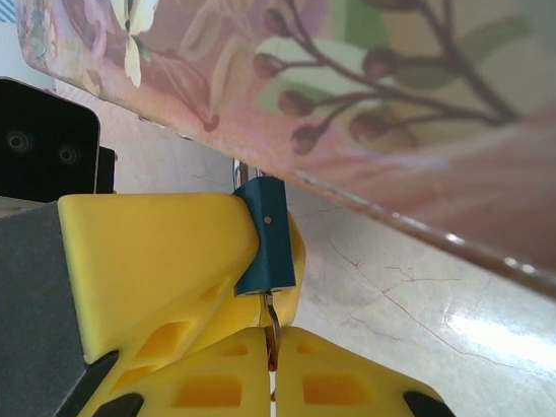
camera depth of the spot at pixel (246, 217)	3 in.
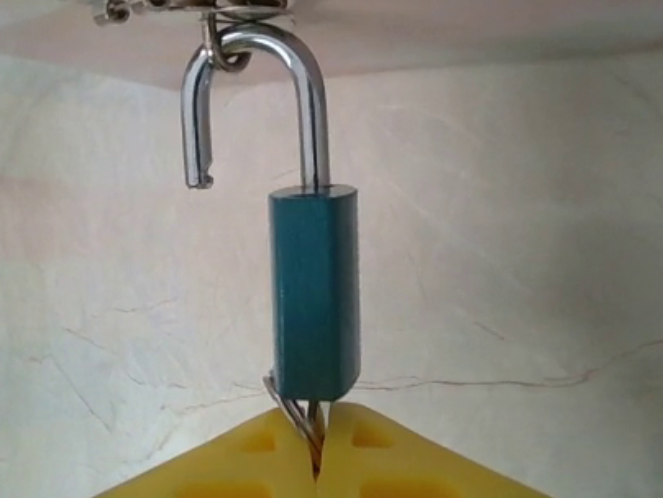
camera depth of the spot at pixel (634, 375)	4 in.
